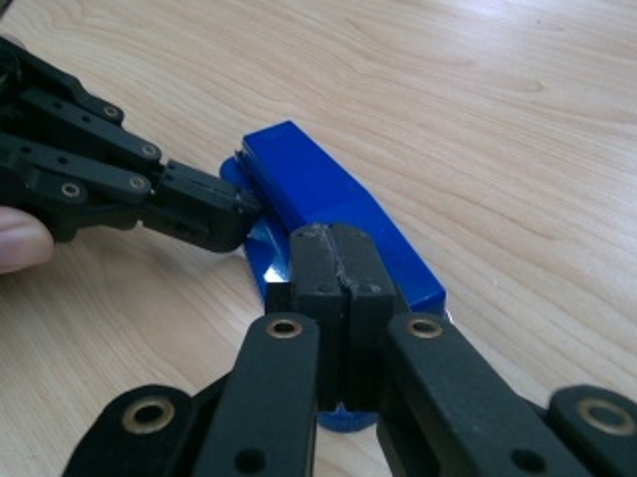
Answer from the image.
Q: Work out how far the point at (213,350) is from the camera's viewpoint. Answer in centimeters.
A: ~15.8 centimeters
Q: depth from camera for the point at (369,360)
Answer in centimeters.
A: ~8.0 centimeters
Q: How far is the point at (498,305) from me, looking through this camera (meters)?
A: ~0.164 meters
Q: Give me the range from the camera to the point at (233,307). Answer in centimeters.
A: ~16.9 centimeters
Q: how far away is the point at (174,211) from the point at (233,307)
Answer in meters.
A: ~0.044 meters
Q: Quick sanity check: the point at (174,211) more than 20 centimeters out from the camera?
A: Nope
